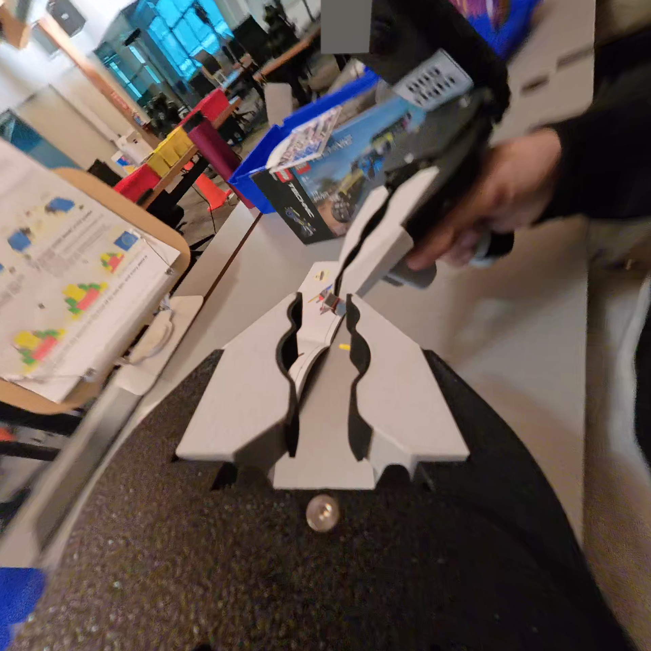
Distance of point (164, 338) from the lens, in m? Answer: 0.560
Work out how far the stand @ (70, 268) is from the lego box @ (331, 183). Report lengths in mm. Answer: 414
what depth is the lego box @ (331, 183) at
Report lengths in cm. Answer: 36.2
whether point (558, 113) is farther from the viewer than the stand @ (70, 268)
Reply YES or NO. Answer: NO.
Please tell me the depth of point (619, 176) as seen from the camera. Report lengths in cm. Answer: 18.8
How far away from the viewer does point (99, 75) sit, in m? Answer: 4.805
